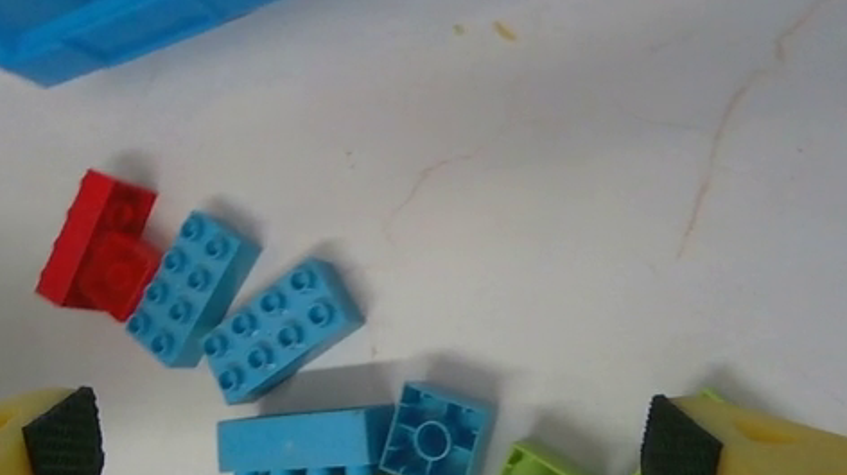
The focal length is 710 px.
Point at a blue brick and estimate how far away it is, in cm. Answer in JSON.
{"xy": [200, 275], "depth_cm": 30.3}
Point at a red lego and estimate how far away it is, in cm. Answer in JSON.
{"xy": [108, 203], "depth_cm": 32.5}
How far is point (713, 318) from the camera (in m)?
0.241
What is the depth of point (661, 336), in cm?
24.6
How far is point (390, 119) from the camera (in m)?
0.309
